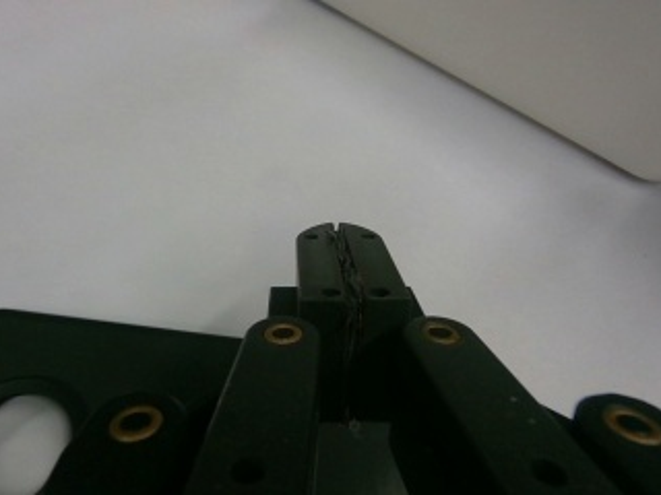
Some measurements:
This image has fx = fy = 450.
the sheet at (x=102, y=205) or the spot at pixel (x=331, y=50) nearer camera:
The sheet at (x=102, y=205)
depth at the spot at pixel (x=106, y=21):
252 millimeters
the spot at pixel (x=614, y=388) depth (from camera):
168 millimeters
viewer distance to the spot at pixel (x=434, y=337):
77 millimeters
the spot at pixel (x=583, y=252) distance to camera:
204 millimeters
